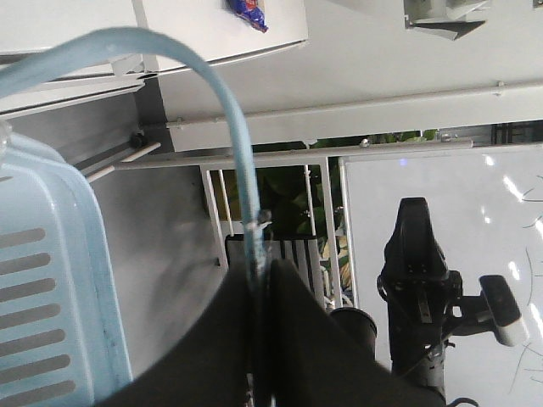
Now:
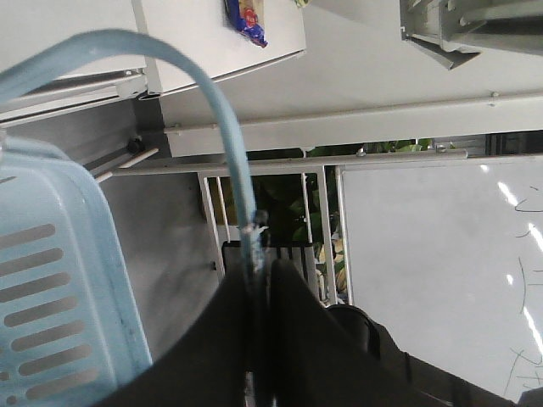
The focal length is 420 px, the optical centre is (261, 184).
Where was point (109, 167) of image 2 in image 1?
[111, 161]
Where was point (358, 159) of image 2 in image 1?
[362, 150]
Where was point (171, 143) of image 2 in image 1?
[174, 138]
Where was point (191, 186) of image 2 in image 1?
[194, 181]
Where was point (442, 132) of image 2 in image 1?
[447, 123]
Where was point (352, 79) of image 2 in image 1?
[355, 70]
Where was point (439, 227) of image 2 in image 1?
[445, 218]
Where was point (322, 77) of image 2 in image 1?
[325, 68]
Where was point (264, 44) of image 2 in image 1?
[264, 29]
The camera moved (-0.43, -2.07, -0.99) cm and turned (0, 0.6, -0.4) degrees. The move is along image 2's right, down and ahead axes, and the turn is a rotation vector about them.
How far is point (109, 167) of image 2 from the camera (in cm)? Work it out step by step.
In image 1: (111, 161)
Lens distortion: small
With the camera's turn undone = (111, 161) rotated by (0, -0.6, 0.4) degrees = (106, 160)
Parallax in y = 160 − 167 = -7 px, too small to triangulate
Estimated depth ≈ 128.8 cm
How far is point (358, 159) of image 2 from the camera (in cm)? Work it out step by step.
In image 1: (362, 150)
Lens distortion: small
With the camera's turn undone = (362, 150) rotated by (0, -0.6, 0.4) degrees = (358, 151)
Parallax in y = 151 − 159 = -8 px, too small to triangulate
Estimated depth ≈ 106.1 cm
